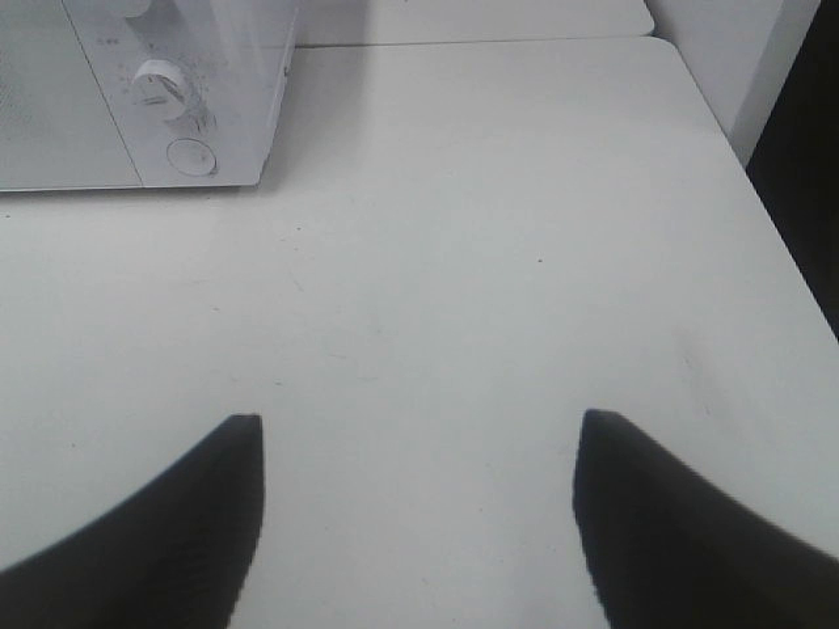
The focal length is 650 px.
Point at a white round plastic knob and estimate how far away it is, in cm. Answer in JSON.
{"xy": [164, 92], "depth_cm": 44.1}
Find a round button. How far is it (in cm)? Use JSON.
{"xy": [190, 156], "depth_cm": 50.1}
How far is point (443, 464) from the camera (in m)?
0.380
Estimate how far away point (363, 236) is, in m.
0.505
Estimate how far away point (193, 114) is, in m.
0.474
